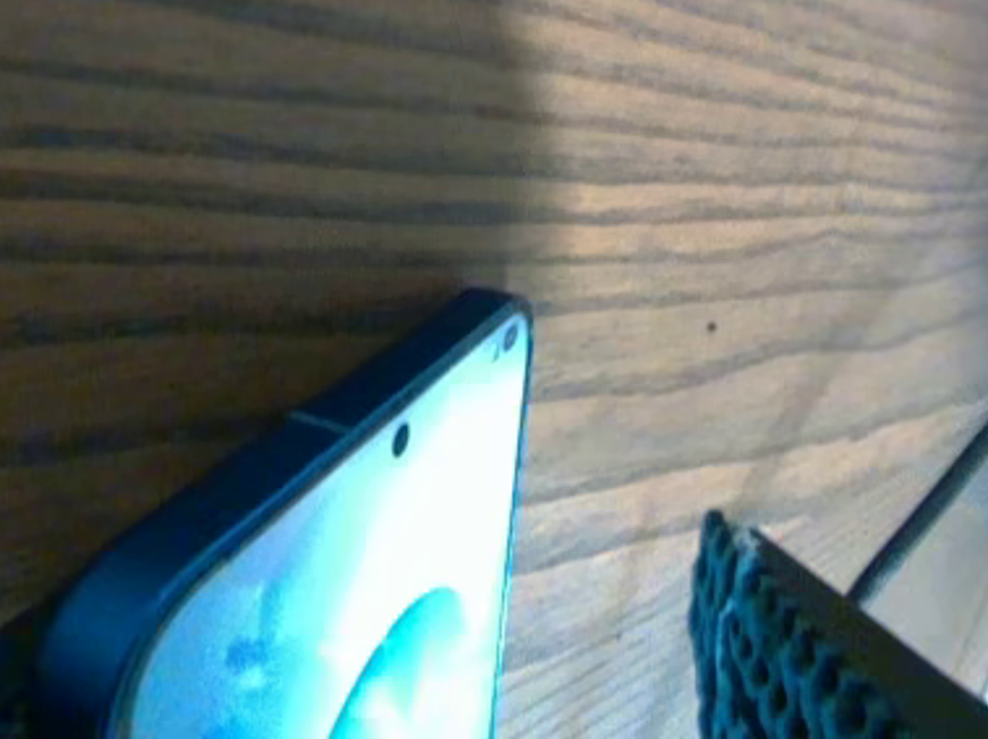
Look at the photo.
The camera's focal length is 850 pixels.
The sideways correction needed to align the end effector with the phone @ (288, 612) is 16 millimetres left.
The phone sits 84 millimetres from the camera.
